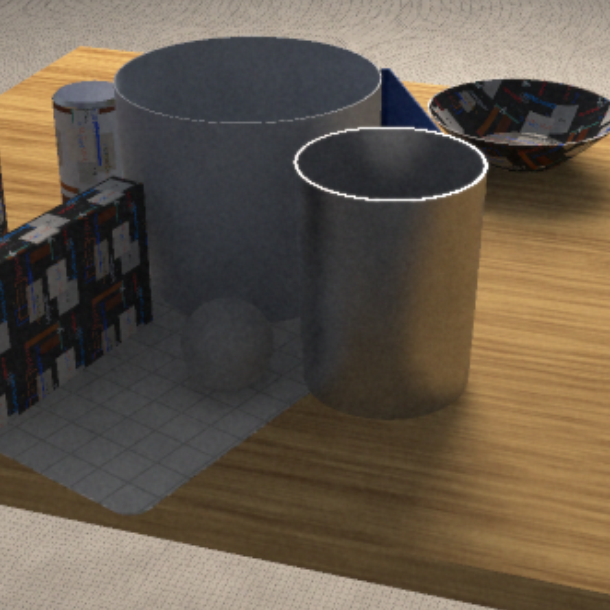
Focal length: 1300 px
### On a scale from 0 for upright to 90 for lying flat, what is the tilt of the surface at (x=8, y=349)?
0 deg.

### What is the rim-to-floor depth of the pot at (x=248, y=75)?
0.172 m.

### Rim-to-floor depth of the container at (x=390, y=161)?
0.165 m.

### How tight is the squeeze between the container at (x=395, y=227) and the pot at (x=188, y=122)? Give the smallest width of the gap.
0.020 m.

